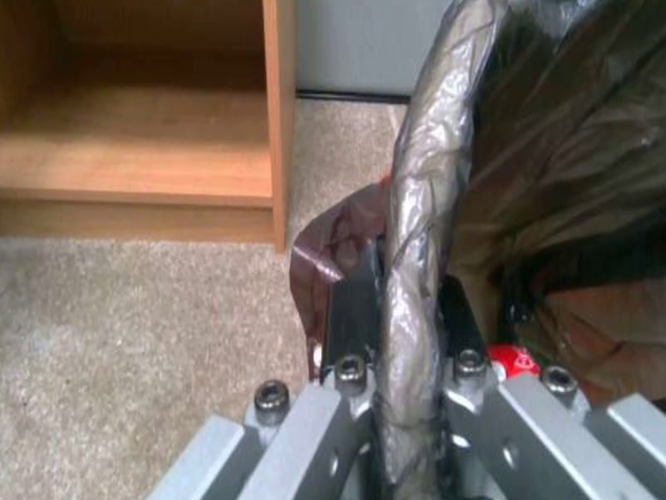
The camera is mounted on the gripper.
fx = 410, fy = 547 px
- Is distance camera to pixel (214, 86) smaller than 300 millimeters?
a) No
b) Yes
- a)
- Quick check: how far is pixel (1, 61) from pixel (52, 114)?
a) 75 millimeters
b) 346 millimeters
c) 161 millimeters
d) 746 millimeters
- a)
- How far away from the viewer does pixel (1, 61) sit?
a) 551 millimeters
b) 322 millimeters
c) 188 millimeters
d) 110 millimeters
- a)
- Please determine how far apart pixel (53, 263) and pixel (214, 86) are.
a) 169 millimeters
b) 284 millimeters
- b)
